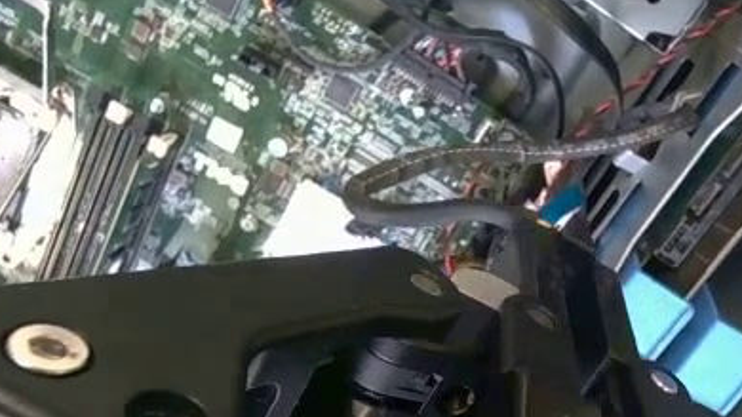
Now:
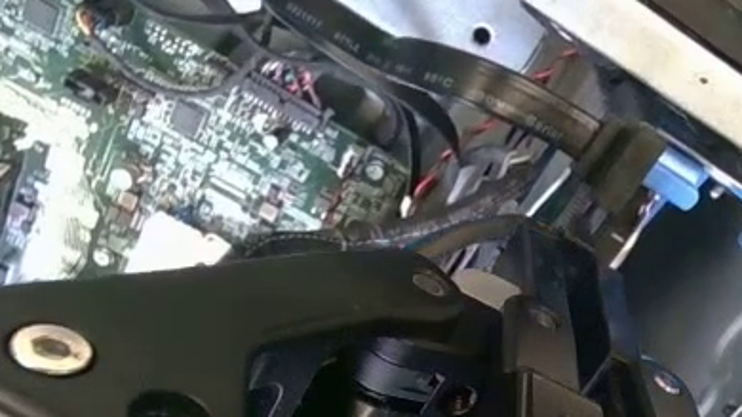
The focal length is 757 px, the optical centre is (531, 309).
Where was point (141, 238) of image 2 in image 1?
[289, 205]
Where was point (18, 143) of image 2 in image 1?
[188, 115]
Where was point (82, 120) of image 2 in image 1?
[245, 94]
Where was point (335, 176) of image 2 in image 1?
[469, 147]
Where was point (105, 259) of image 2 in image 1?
[250, 226]
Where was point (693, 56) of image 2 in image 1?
out of view
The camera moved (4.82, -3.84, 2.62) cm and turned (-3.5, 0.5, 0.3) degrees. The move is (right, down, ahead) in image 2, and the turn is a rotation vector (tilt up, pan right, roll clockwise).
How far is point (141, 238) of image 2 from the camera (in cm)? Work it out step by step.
In image 1: (289, 205)
Lens distortion: small
With the camera's turn undone = (289, 205) rotated by (3.5, -0.5, -0.3) degrees = (278, 158)
Shift in x = 278 - 141 = 137 px
Pixels from centre = 278 - 531 = -253 px
Depth = (focal length * move right - pixels from centre * move ahead) / shift = (757 * 4.82 - (-253) * 2.62) / 137 = (3648.74 - (-662.86)) / 137 = 4311.6 / 137 = 31.5 cm
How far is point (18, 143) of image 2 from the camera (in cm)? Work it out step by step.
In image 1: (188, 115)
Lens distortion: too large to triangulate
Depth by eye: about 29.7 cm
